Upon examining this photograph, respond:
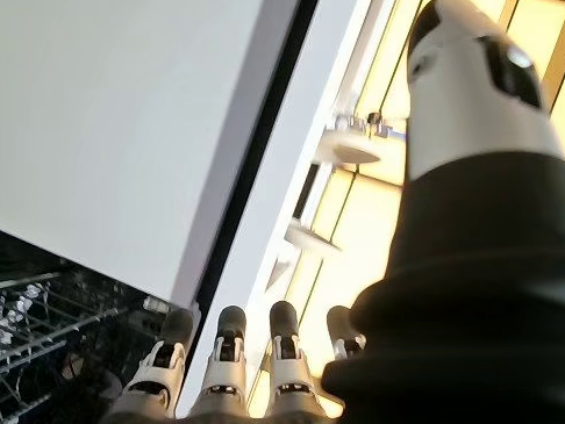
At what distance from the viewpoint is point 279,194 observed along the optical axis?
0.36m

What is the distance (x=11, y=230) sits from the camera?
40.8cm

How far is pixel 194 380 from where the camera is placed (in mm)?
359

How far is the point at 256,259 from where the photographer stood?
0.36m
